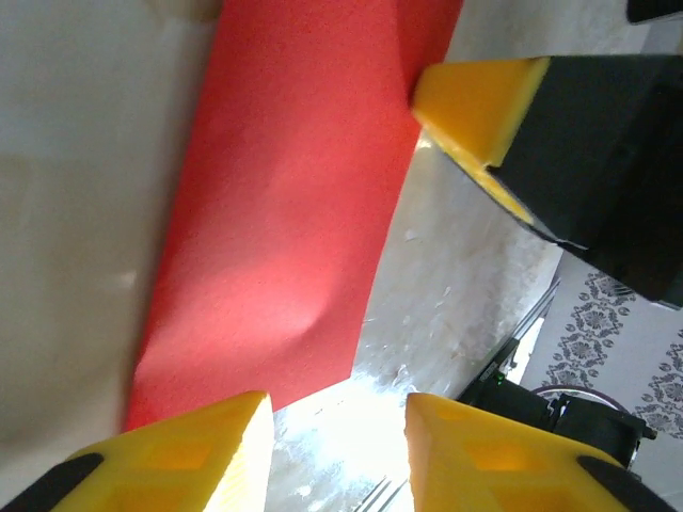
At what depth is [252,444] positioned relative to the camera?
0.079 metres

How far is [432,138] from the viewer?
16.9 centimetres

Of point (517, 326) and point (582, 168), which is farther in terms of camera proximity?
point (517, 326)

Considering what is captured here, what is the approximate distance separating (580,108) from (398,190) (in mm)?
64

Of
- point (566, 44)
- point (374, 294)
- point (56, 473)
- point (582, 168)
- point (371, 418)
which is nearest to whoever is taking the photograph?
point (56, 473)

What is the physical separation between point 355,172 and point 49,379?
97 mm

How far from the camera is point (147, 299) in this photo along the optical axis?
93mm

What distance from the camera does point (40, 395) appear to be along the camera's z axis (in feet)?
0.269

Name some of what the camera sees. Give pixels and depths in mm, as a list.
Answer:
- sheet (279, 245): 120 mm

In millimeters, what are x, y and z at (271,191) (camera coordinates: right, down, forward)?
(-16, -18, 110)

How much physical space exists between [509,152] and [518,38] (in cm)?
10.9

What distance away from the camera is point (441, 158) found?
182 millimetres

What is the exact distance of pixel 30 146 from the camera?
0.066 m

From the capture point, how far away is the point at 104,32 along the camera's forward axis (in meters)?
0.068

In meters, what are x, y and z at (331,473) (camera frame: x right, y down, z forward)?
(-0.002, 0.111, 0.217)

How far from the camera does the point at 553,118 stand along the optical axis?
0.401 feet

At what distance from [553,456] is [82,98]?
95mm

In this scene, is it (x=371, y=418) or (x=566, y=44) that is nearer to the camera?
(x=371, y=418)
